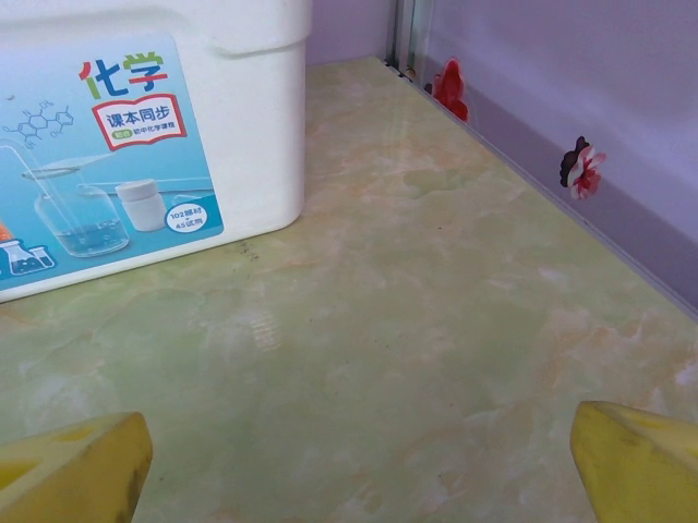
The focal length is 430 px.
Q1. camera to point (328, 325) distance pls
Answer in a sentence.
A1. Point (328, 325) appears at a camera distance of 20.0 cm.

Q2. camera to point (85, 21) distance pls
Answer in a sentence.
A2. Point (85, 21) appears at a camera distance of 13.2 cm.

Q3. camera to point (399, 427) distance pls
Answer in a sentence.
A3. Point (399, 427) appears at a camera distance of 16.7 cm.

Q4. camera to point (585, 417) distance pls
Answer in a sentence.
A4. Point (585, 417) appears at a camera distance of 8.8 cm.

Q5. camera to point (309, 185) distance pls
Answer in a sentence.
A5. Point (309, 185) appears at a camera distance of 27.5 cm.

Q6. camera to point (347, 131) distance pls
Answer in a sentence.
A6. Point (347, 131) appears at a camera distance of 32.3 cm.

